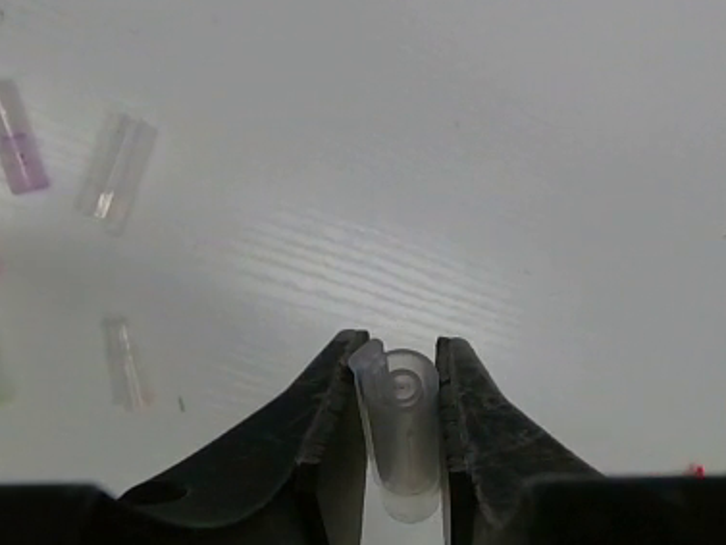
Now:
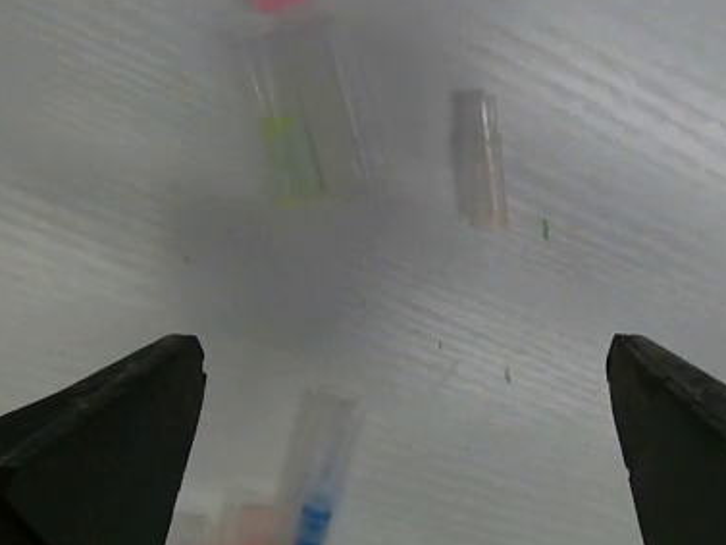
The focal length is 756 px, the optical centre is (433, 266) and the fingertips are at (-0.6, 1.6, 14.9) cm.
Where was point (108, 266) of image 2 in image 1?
out of view
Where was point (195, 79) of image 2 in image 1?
out of view
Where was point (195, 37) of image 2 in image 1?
out of view
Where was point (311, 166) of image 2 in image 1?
[0, 381]
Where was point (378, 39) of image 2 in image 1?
[46, 293]
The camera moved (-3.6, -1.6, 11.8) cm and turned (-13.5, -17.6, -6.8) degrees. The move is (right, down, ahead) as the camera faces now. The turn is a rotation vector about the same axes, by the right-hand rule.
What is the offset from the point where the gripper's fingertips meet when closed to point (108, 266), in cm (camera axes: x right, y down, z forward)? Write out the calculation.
Match in image 1: out of view, so can't triangulate
Depth ≈ 18.4 cm
Right of the camera = (x − centre x) × depth / focal length = (108 − 433) × 18.4 / 756 = -7.9 cm
Down from the camera = (y − centre y) × depth / focal length = (266 − 266) × 18.4 / 756 = 0.0 cm
From the fingertips = (right, down, depth) − fingertips = (-7.9, 0.0, 18.4) − (-0.6, 1.6, 14.9) = (-7.3, -1.6, 3.5) cm
Between the fingers? no
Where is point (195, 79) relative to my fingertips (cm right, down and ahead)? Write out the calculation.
Match in image 1: out of view, so can't triangulate
Depth ≈ 17.3 cm
Right of the camera = (x − centre x) × depth / focal length = (195 − 433) × 17.3 / 756 = -5.4 cm
Down from the camera = (y − centre y) × depth / focal length = (79 − 266) × 17.3 / 756 = -4.3 cm
From the fingertips = (right, down, depth) − fingertips = (-5.4, -4.3, 17.3) − (-0.6, 1.6, 14.9) = (-4.8, -5.9, 2.4) cm
Between the fingers? no
